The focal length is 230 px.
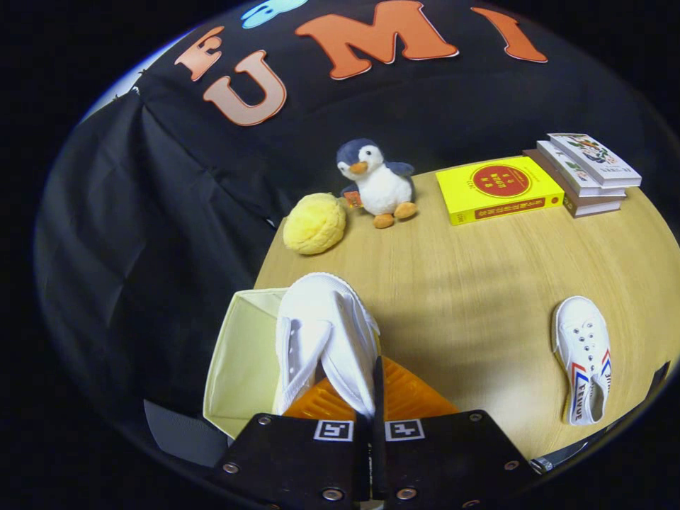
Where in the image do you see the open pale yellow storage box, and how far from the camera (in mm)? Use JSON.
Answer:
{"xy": [240, 353], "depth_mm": 334}

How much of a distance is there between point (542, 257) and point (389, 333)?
1.030 feet

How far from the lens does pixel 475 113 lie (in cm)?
44.4

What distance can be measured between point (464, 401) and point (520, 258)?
11.26 inches

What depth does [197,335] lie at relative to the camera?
31.48 inches

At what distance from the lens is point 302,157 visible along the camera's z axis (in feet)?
2.495

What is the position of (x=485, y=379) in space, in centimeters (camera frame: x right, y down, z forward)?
(19.6, 19.9, 23.0)

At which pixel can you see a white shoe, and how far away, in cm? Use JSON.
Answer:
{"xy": [322, 339], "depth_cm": 12.0}

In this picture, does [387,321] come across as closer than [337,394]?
No

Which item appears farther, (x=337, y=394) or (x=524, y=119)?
(x=524, y=119)

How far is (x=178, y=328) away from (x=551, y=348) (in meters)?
1.119

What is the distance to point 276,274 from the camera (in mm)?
643

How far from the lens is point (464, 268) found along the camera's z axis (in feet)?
1.200

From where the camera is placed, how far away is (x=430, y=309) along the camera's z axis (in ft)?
1.150

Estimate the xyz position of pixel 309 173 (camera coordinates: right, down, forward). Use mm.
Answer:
(-119, -350, 818)

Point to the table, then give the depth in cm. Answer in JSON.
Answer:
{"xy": [474, 282], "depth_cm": 33.7}

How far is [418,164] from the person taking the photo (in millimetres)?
657

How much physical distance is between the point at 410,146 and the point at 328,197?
32.4cm

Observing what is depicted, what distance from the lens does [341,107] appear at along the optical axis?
0.554 m

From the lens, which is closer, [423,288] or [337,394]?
[337,394]
